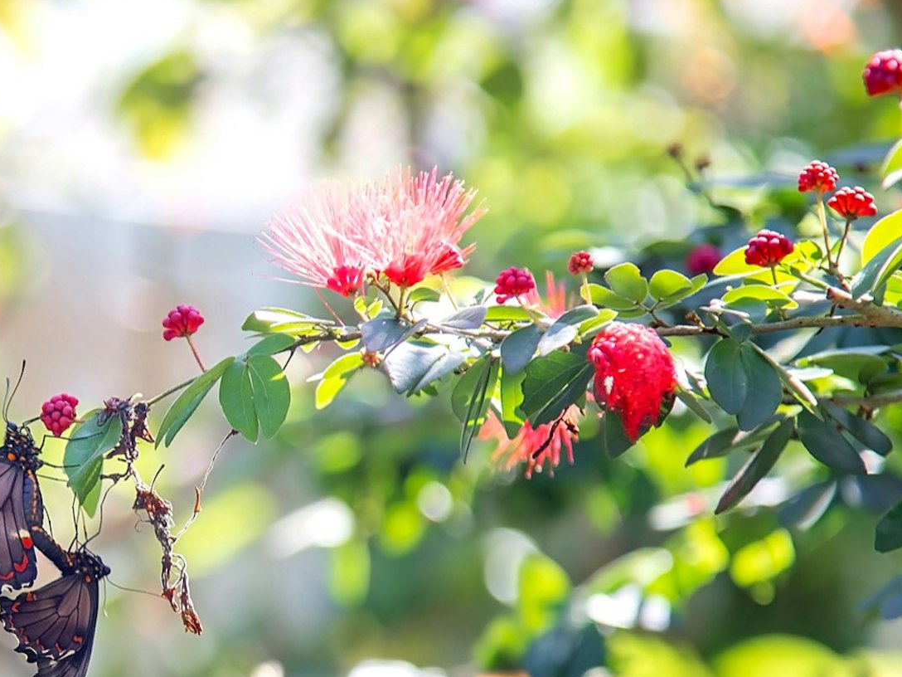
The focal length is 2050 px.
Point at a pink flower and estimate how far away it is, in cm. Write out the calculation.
Pixel: (375, 231)
Edge pixels: (265, 248), (482, 212)
Apparent size = √((482 - 265)² + (248 - 212)²) = 220 px
Actual size ≈ 4.6 cm
Distance = focal length · actual size / apparent size = 2050 · 4.6 / 220 = 42.9 cm
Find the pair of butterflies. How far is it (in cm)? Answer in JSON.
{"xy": [7, 565], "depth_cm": 42.8}
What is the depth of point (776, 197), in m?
0.568
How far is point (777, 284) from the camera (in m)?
0.430
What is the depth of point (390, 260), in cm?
42.0
